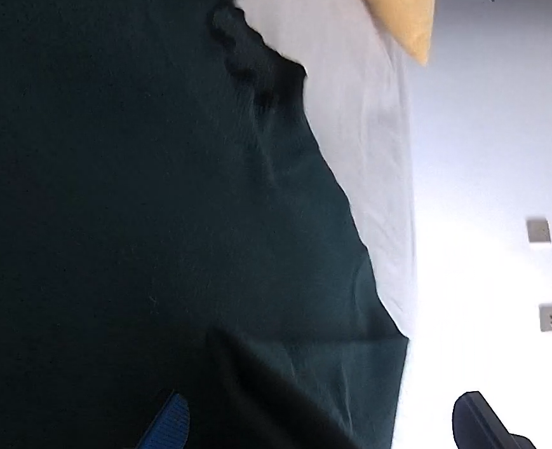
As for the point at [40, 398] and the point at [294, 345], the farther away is the point at [294, 345].
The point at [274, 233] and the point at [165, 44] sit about 5.0 inches from each other.
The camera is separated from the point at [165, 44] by 6.6 inches.
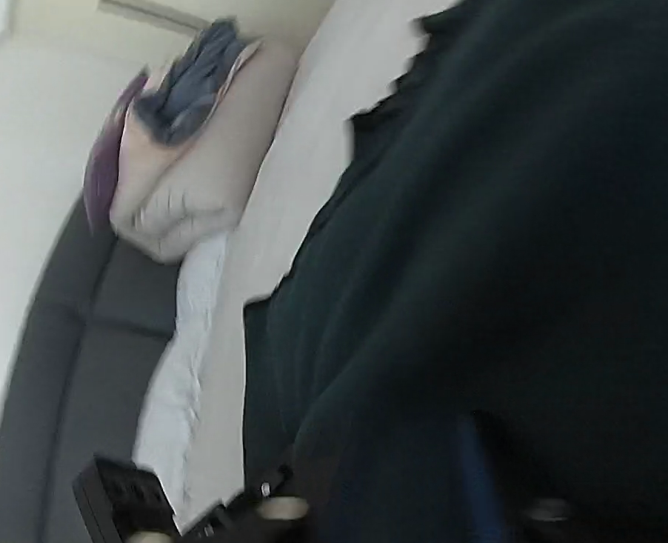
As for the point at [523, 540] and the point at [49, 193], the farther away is the point at [49, 193].
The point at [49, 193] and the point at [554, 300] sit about 87.8 inches from each other.
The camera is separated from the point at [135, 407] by 52.1 inches.
